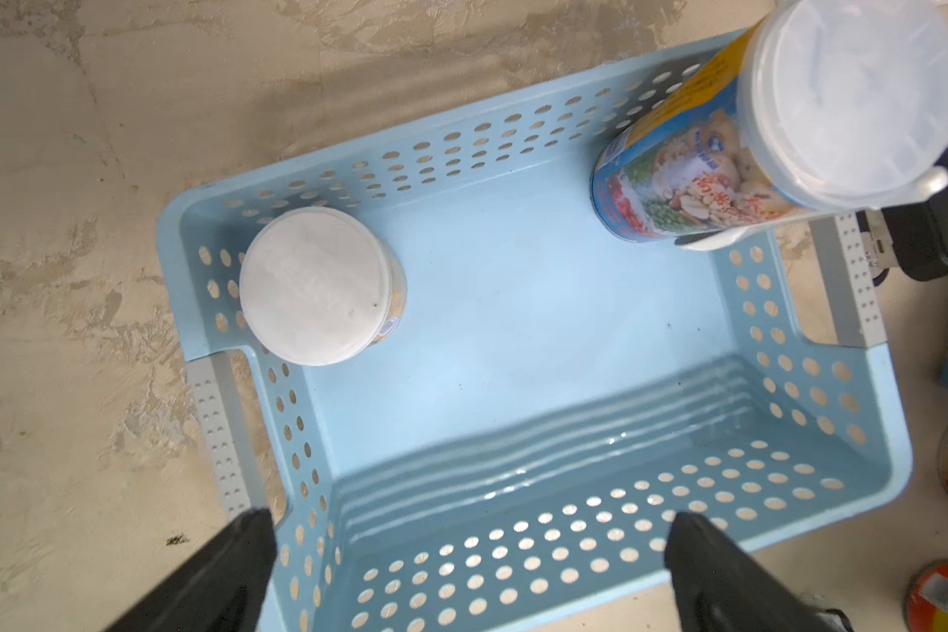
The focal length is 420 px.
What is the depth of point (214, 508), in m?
0.252
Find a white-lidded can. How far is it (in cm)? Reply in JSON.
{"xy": [322, 274], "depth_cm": 18.1}
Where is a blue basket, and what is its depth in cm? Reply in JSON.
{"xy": [596, 383], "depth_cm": 26.3}
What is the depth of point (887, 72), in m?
0.119
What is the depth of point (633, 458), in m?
0.265
